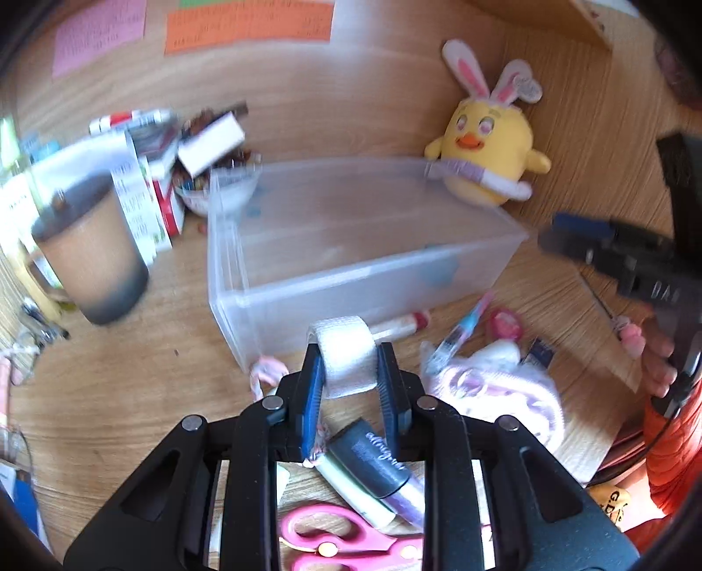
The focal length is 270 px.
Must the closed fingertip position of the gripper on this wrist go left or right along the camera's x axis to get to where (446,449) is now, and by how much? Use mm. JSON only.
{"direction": "right", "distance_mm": 25}

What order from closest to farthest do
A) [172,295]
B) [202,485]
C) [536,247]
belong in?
1. [202,485]
2. [172,295]
3. [536,247]

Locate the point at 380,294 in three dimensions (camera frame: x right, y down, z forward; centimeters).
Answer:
(1.9, 0.6, 17.6)

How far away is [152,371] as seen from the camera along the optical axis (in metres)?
0.158

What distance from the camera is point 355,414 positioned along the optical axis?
0.164m

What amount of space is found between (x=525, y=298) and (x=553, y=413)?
0.152 meters

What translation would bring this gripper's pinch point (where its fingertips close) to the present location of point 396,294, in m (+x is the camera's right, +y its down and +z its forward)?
(0.032, -0.028, 0.056)

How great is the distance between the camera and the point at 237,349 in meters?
0.150

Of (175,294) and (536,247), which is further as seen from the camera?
(536,247)

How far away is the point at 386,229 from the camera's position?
0.309 metres

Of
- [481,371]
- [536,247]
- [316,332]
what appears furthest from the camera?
[536,247]

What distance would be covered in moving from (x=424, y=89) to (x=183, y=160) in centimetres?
36.2

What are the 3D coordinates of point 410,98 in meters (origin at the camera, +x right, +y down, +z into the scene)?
(0.093, -0.291, 0.343)

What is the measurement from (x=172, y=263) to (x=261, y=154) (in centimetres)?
19.2

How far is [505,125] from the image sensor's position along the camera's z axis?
0.931 ft

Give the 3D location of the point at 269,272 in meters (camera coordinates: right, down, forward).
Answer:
(-0.076, -0.012, 0.242)

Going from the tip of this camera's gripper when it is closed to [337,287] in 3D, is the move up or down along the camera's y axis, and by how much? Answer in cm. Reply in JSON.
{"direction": "up", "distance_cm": 3.3}

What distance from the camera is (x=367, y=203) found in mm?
315

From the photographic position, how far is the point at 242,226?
0.901 feet

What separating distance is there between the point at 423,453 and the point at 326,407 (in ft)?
0.355

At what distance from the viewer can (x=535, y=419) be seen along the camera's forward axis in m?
0.139

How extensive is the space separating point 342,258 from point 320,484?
0.201 m

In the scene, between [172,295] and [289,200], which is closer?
[172,295]

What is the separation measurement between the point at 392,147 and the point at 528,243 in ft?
0.870

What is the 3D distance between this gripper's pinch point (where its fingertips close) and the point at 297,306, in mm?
41

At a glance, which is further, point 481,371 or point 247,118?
point 247,118

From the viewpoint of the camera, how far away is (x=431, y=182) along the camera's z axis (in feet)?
1.026
